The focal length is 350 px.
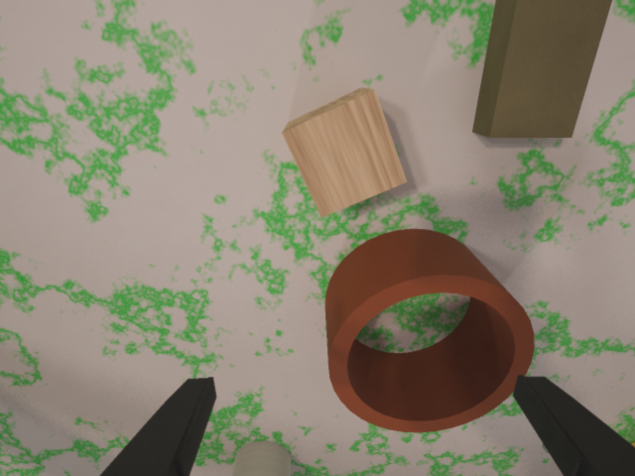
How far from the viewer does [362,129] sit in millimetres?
128

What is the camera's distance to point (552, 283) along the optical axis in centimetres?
19.9

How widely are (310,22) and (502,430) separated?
0.934ft

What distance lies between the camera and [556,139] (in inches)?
6.54

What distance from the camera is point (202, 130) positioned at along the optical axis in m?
0.162

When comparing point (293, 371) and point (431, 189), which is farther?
point (293, 371)

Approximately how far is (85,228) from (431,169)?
0.586 ft

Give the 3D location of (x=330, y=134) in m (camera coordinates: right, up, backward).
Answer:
(0.005, 0.038, -0.128)

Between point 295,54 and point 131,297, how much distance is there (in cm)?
15.6

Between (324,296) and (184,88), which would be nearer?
(184,88)

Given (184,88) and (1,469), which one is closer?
(184,88)

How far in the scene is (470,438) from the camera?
0.253 metres

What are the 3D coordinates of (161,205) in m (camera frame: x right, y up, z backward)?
(-0.079, 0.016, -0.177)

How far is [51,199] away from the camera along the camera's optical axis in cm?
17.5

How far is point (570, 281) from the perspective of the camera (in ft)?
0.652

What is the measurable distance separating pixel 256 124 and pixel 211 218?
5.3cm

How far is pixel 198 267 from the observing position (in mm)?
192
